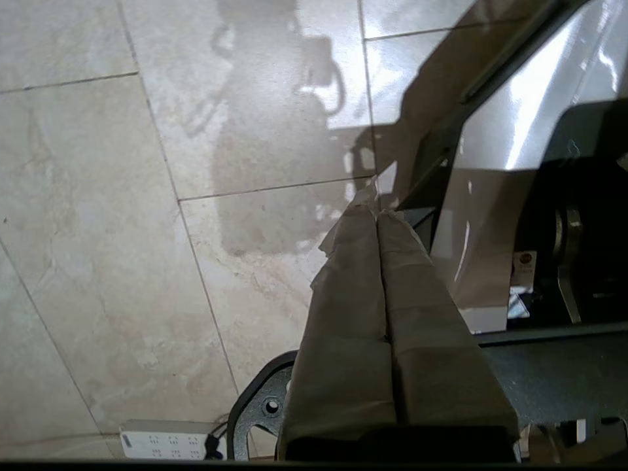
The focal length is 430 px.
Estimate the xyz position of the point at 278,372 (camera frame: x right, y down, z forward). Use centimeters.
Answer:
(-1.9, 7.4, 23.0)

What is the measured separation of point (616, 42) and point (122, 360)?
1.094 meters

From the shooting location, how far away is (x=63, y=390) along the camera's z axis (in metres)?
1.097

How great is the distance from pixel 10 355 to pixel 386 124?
3.400 ft

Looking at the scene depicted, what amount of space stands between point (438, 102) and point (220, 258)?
50.9 centimetres

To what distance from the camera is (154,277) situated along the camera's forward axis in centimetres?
90.5

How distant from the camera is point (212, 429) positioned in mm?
1110

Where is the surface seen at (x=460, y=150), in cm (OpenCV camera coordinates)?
(15.7, -9.1, 44.8)

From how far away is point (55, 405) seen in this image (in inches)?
44.32

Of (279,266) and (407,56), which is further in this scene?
(279,266)

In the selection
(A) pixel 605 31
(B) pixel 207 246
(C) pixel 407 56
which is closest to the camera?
(A) pixel 605 31

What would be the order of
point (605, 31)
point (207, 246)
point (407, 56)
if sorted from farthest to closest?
point (207, 246), point (407, 56), point (605, 31)

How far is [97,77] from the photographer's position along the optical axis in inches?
28.36

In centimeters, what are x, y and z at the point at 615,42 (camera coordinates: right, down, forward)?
(28.4, -18.2, 38.3)

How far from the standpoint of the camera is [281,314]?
924 millimetres

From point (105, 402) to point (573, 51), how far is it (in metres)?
1.218

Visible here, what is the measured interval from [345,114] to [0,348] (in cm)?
99.0

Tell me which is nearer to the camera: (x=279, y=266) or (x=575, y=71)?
(x=575, y=71)

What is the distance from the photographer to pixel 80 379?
3.515ft

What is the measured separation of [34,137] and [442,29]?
723 millimetres

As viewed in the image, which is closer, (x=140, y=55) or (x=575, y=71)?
(x=575, y=71)

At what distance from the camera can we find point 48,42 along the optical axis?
69.7 centimetres

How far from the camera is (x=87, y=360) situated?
40.84 inches
